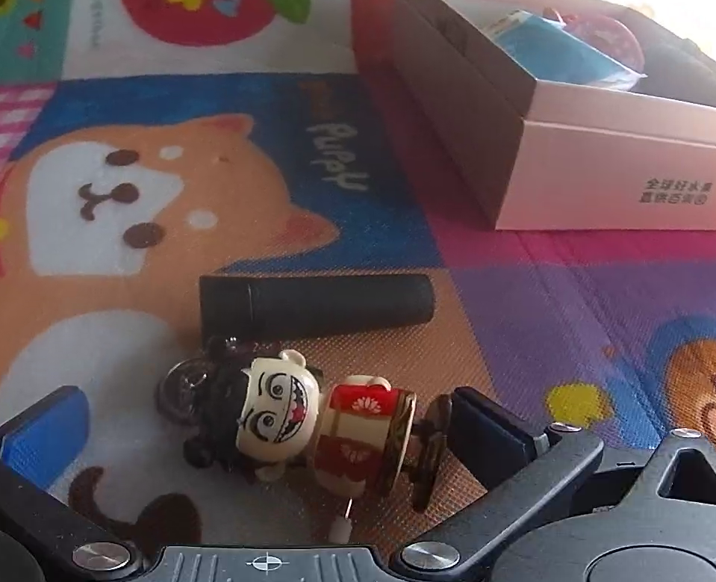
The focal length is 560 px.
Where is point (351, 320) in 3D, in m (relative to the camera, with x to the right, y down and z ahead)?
(-0.002, 0.009, 0.178)

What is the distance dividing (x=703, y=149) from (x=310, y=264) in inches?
7.53

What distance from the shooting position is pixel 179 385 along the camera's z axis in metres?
0.160

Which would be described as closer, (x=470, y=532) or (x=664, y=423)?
(x=470, y=532)

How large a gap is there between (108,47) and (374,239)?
245mm

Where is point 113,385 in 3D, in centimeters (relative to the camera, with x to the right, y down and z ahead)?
(-7.3, 2.9, 15.6)

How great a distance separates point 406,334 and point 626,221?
0.435 ft

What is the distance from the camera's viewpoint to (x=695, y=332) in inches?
7.95

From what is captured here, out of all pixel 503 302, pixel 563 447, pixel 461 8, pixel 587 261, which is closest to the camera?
pixel 563 447

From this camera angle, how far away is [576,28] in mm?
274

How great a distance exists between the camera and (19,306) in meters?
0.172

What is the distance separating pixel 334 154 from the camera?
0.267 meters

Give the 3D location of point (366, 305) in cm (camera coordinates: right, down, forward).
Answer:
(0.3, 0.5, 17.8)

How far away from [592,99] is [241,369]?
167mm

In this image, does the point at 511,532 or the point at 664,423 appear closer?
the point at 511,532

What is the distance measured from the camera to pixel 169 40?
0.334m

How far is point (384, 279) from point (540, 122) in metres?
0.088

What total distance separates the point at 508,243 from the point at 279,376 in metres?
0.134

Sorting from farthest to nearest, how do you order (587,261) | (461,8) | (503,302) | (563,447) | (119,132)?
1. (461,8)
2. (119,132)
3. (587,261)
4. (503,302)
5. (563,447)

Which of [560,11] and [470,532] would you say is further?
[560,11]

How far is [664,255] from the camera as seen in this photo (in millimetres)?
238

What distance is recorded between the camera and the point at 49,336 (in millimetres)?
165

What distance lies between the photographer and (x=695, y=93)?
0.262 metres
